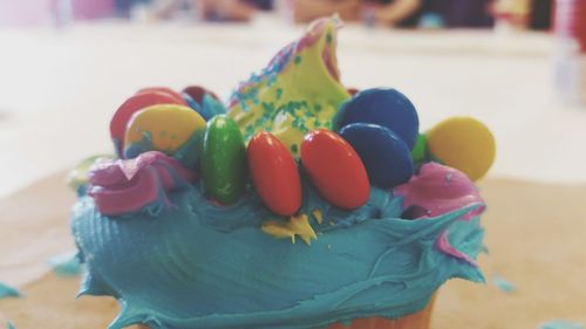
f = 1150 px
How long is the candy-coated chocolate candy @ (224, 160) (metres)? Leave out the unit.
0.014
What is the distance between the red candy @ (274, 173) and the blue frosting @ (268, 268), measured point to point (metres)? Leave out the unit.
0.015
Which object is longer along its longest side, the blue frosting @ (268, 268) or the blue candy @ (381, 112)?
blue frosting
